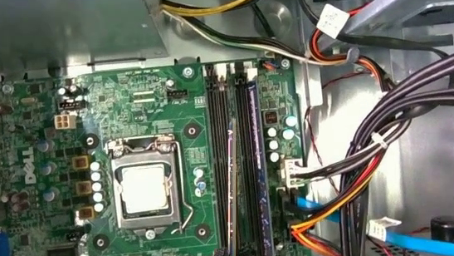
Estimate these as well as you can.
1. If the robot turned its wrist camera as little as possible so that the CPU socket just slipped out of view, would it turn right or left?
right
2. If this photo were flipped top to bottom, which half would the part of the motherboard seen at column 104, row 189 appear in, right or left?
left
